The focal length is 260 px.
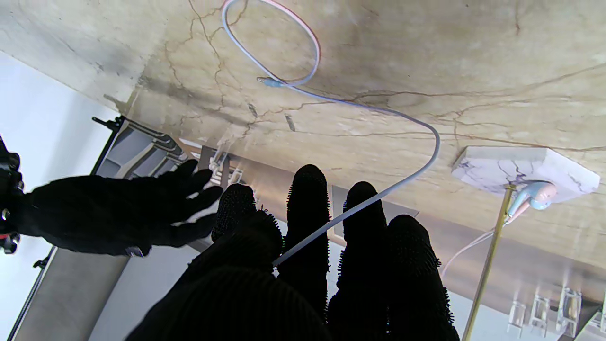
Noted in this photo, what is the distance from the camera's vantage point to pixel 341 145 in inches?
13.53

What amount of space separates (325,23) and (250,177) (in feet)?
2.129

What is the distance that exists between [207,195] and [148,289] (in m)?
0.645

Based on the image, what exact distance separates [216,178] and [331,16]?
2.448ft

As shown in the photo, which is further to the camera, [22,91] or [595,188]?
[22,91]

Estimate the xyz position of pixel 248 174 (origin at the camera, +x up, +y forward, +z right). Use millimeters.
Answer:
(16, 783, -143)

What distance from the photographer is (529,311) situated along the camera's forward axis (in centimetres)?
48.5

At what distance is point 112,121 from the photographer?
3.155 feet

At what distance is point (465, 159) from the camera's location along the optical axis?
0.221m

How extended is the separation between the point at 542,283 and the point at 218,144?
785 mm

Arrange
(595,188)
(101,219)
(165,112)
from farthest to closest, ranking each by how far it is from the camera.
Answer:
(165,112) > (101,219) > (595,188)

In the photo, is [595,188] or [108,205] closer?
[595,188]

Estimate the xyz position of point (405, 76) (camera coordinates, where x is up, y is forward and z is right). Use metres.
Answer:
(0.068, 0.169, 0.072)

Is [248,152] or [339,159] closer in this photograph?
[339,159]

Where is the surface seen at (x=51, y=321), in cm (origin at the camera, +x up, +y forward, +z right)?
(-49.5, 88.2, -84.9)

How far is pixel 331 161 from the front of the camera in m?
0.435

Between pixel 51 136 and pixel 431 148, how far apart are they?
1807 mm

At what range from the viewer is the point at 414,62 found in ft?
0.508

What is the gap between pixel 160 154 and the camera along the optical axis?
995mm

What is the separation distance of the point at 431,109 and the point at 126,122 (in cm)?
108.2

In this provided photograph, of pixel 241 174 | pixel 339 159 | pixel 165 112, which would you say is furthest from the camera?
pixel 241 174

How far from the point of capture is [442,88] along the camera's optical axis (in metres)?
0.167

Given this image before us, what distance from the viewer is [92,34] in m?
0.304
